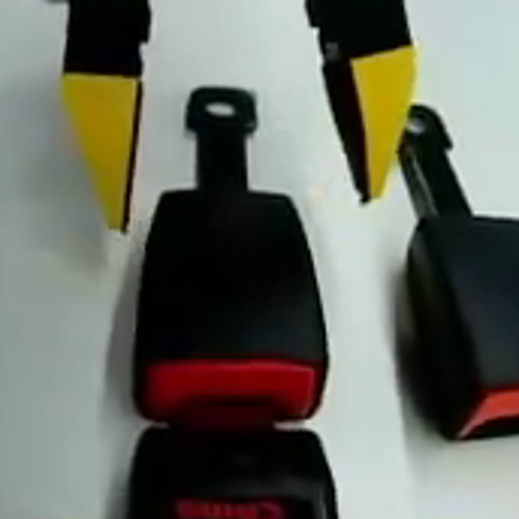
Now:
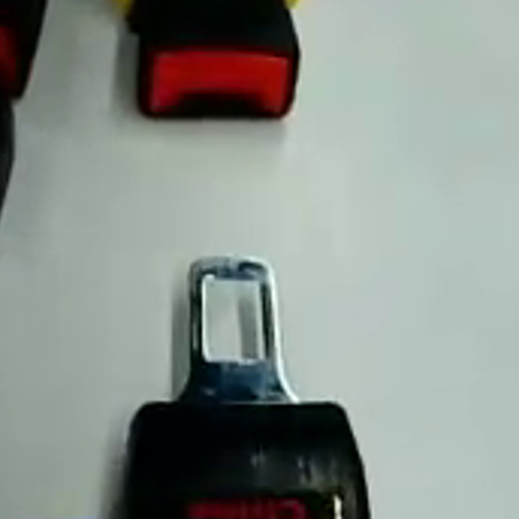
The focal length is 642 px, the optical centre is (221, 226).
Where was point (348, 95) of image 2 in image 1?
out of view
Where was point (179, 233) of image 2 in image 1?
out of view
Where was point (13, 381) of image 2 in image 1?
out of view
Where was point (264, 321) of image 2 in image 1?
out of view
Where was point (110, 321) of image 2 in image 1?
out of view
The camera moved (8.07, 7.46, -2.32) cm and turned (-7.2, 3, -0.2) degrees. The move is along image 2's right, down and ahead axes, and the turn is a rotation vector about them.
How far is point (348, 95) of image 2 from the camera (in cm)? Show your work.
Match in image 1: out of view, so can't triangulate
Depth ≈ 22.9 cm
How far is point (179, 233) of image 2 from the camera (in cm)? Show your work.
Match in image 1: out of view, so can't triangulate
Depth ≈ 18.6 cm
